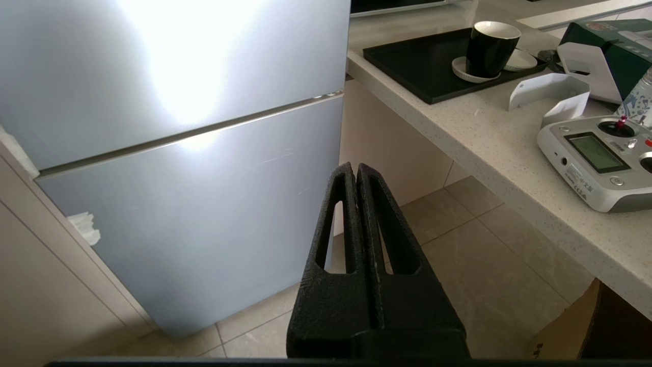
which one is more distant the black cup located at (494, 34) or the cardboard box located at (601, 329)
cardboard box
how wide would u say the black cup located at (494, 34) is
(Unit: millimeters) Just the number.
83
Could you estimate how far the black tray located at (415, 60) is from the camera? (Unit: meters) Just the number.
0.752
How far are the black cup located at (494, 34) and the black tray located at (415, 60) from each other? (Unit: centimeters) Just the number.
16.5
